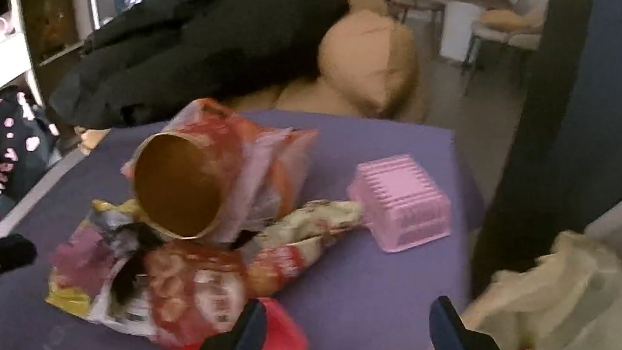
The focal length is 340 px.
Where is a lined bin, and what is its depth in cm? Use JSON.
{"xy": [591, 317], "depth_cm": 22.4}
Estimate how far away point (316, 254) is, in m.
0.224
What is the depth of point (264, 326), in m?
0.107
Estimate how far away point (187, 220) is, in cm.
20.5
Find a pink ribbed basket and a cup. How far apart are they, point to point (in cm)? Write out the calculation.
Pink ribbed basket: at (401, 203), depth ~ 24.4 cm
Cup: at (179, 187), depth ~ 20.0 cm
Difference across the image ~ 15.0 cm
Depth difference = 24.4 - 20.0 = 4.4 cm
Straight-line distance = sqrt(difference across the image**2 + depth difference**2) = sqrt(15.0**2 + 4.4**2) = 15.6 cm
